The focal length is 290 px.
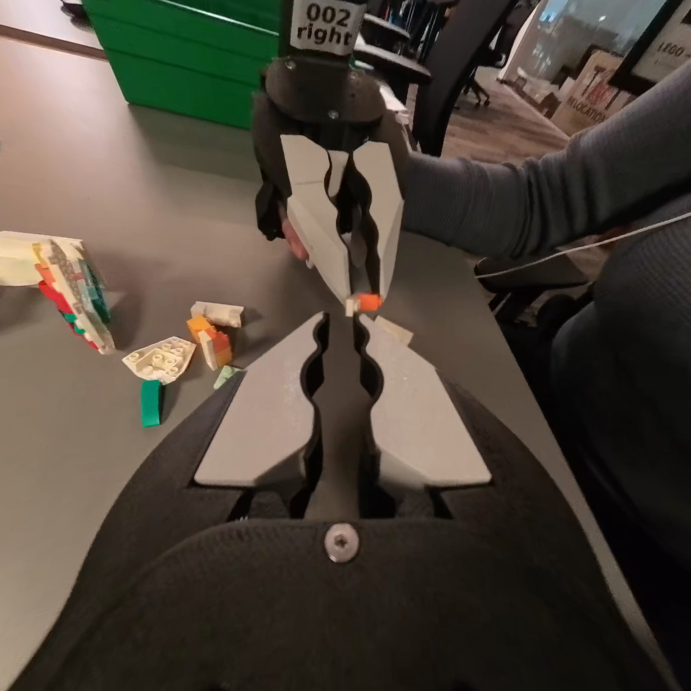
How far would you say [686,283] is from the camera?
0.649 ft

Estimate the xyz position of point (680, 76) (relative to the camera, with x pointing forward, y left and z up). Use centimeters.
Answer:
(23.0, -26.6, 21.4)

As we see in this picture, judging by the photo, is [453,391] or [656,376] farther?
[656,376]

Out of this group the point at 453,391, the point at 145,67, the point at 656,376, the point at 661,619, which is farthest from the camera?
the point at 145,67

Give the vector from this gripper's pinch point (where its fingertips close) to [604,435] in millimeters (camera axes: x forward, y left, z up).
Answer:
(122, -245, -100)

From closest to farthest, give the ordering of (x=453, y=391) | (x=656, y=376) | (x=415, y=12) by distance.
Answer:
(x=453, y=391)
(x=656, y=376)
(x=415, y=12)

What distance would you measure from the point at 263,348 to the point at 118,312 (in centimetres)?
9.8

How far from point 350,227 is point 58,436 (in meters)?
0.215

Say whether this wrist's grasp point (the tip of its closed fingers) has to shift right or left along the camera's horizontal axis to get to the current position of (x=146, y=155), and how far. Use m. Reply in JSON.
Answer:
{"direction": "left", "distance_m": 0.211}

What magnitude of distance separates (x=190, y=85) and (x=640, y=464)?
23.91 inches

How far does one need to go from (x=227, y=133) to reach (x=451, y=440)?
18.09 inches

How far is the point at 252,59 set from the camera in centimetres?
32.6

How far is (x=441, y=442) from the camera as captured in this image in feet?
0.238

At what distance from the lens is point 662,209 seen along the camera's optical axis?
245 millimetres

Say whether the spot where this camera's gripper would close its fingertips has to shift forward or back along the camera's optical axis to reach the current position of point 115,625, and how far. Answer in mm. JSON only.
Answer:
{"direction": "back", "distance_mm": 111}

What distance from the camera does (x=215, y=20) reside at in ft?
0.972

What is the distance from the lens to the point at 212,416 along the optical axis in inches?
3.11

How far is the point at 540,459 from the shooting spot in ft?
0.655

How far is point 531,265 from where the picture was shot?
0.488 metres

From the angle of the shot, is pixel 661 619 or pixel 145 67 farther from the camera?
pixel 145 67

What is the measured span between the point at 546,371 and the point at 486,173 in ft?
0.798

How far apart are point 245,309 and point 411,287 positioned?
154mm

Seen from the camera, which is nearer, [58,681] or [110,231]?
[58,681]

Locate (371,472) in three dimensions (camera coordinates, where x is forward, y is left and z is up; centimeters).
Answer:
(7.7, -0.7, -3.4)

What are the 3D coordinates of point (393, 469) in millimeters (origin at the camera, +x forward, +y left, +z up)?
(69, -11, -30)

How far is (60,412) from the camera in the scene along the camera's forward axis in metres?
0.153

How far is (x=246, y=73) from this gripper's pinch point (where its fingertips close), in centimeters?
37.1
